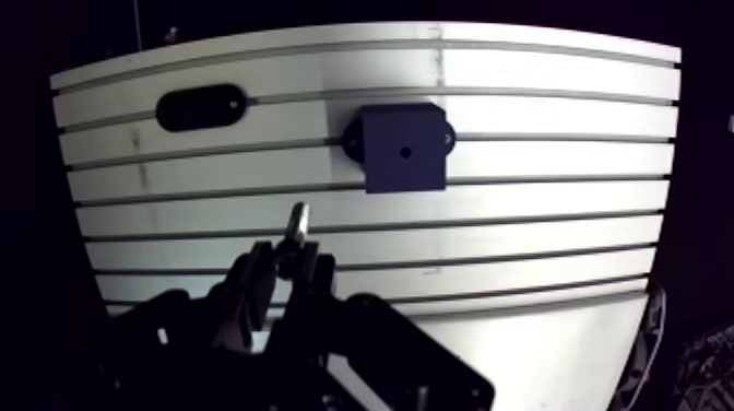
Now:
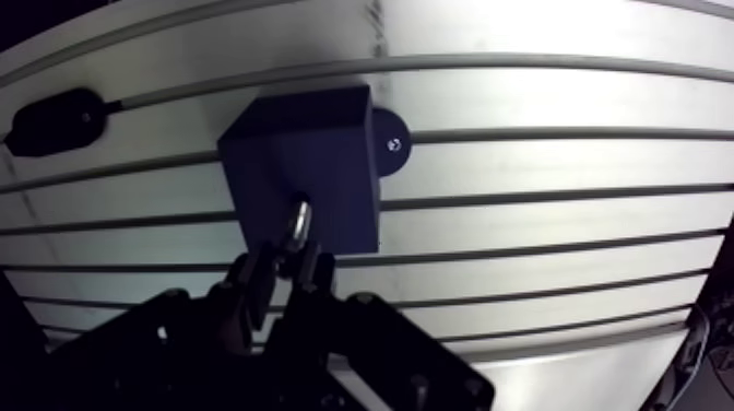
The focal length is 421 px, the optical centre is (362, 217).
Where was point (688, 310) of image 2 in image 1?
[646, 280]
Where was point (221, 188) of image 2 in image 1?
[325, 167]
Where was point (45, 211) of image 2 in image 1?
[158, 181]
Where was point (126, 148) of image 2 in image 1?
[257, 131]
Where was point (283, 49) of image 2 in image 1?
[384, 76]
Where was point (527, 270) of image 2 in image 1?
[526, 235]
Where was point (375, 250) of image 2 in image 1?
[445, 190]
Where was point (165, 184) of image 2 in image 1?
[283, 161]
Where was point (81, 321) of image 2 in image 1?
[156, 292]
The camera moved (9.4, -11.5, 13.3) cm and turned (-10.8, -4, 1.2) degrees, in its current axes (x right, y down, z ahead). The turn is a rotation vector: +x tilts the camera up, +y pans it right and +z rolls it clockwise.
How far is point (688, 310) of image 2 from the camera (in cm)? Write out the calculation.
Same point in image 1: (646, 280)
Lens distortion: too large to triangulate
Estimated depth ~ 35.2 cm
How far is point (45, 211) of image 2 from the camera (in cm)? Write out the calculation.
Same point in image 1: (158, 181)
Lens distortion: too large to triangulate
Estimated depth ~ 31.3 cm
